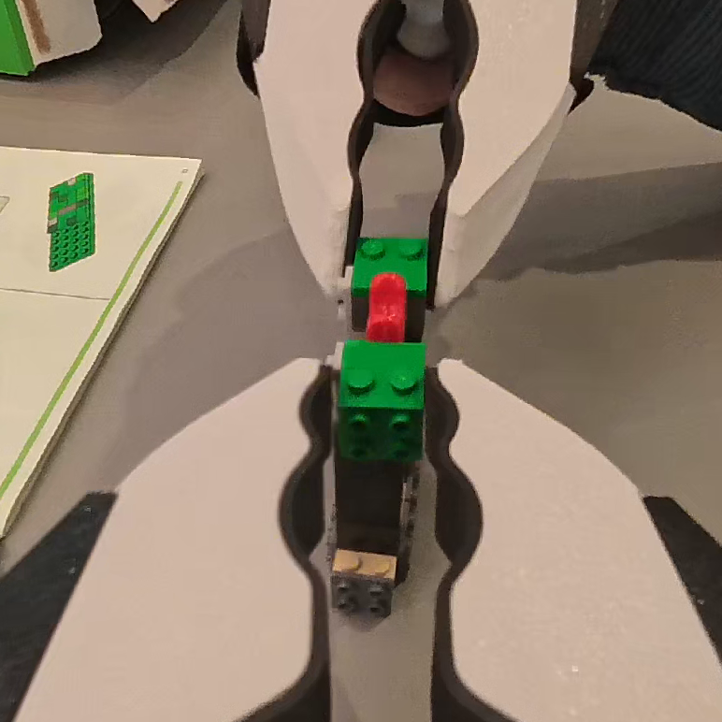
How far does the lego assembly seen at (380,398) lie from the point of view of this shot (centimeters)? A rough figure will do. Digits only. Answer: 14
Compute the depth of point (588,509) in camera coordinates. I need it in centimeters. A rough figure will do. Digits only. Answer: 9
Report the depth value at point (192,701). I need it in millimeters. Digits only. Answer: 67
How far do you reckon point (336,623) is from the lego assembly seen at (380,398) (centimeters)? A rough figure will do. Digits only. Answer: 8
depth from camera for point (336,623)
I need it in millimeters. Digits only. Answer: 192
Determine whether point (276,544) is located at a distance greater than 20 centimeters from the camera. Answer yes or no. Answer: No.
